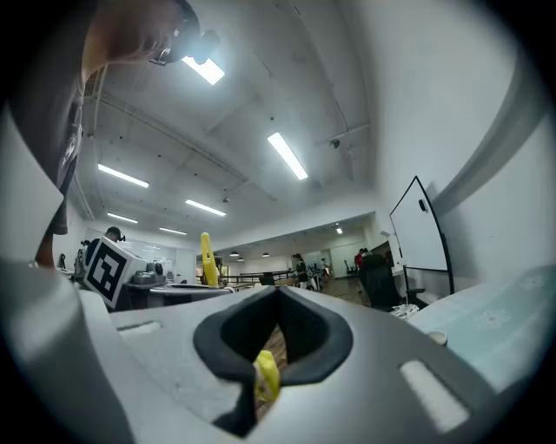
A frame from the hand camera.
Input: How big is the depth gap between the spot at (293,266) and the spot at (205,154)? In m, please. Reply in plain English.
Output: With the spot at (205,154) set to zero depth, the spot at (293,266) sits at 2.76 meters.
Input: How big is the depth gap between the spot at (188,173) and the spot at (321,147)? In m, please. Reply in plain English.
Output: With the spot at (321,147) set to zero depth, the spot at (188,173) sits at 0.64 meters.
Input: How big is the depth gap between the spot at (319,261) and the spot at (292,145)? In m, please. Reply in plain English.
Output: With the spot at (292,145) set to zero depth, the spot at (319,261) sits at 2.81 meters.
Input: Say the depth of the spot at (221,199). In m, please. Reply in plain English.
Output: Measured from the camera, the spot at (221,199) is 4.38 meters away.
